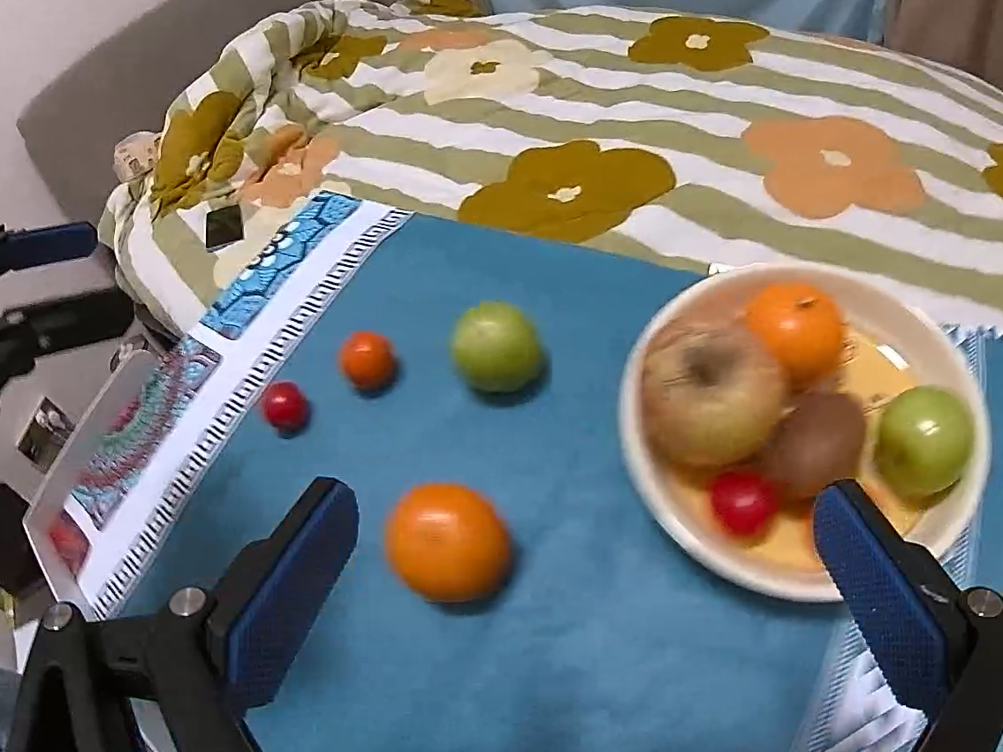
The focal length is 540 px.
[INFO] the green fruit near (x=499, y=355) - width: 4.9 cm.
[INFO] estimated 3D distance, the kiwi near (x=818, y=444) to the orange near (x=445, y=539): 17.1 cm.
